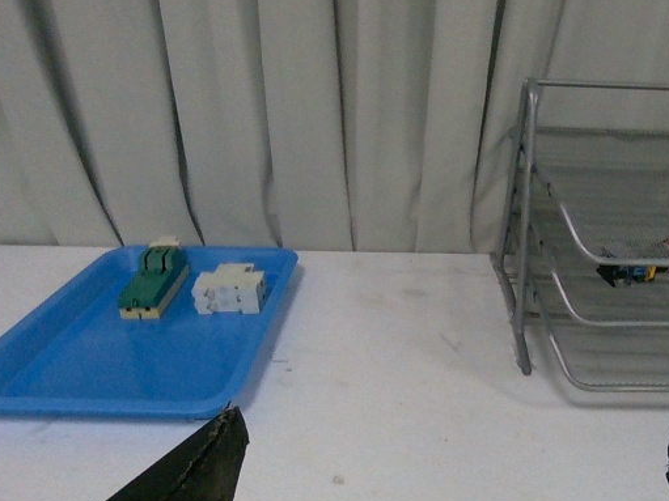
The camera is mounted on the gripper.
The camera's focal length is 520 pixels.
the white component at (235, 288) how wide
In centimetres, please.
8.1 cm
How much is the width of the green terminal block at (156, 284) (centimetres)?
5.3 cm
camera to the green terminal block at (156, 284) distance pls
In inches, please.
24.0 in
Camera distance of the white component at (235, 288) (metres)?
0.589 m
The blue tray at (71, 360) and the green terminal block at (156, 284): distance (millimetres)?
122 mm
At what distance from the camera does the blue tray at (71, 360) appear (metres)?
0.540 m
